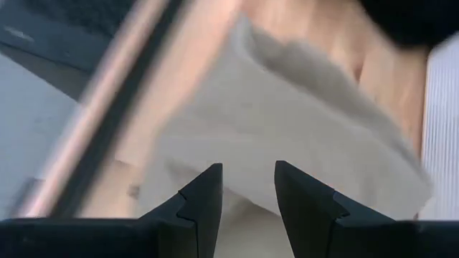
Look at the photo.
Prompt: In the wrist camera's image, what's the vertical gap between the tan garment located at 276,108 and the gripper's pointing direction in centimeters? Digits only. Positive means down.
Response: -0.1

Prompt: Is the tan garment located at 276,108 to your left, gripper-wise? (Y/N)
Response: N

Prompt: How far must I push the gripper forward so the fingertips line up with the tan garment located at 276,108 in centimeters? Digits only.
Response: 11.9

